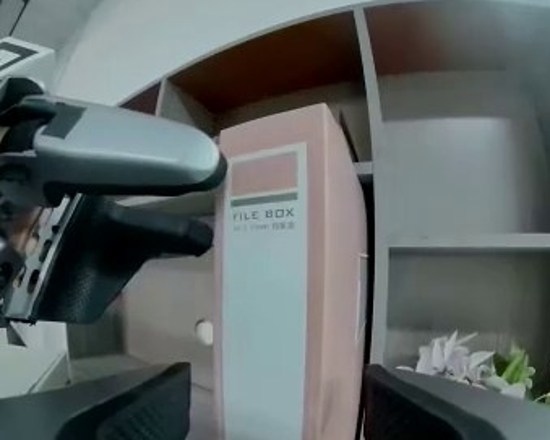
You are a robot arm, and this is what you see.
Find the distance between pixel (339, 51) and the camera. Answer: Approx. 0.31 m.
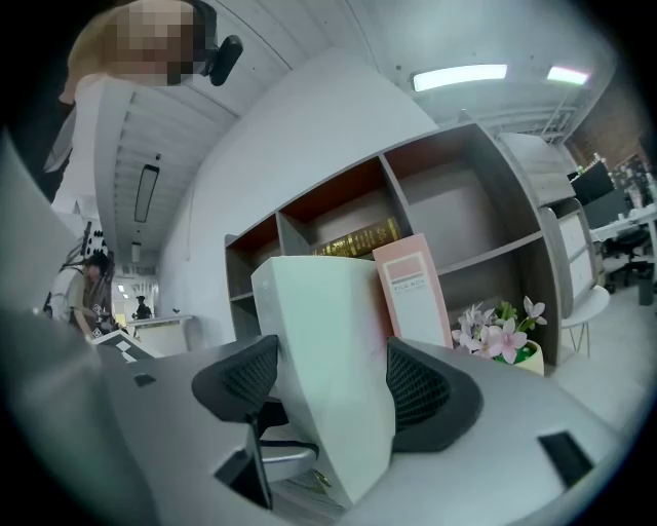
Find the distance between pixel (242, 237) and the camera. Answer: Approx. 0.52 m.
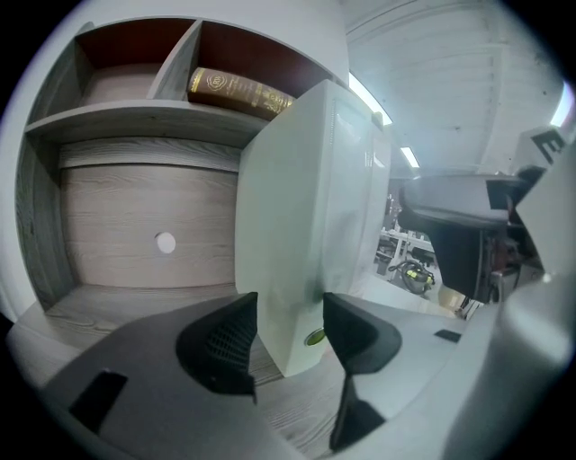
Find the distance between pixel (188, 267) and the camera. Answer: Approx. 0.27 m.
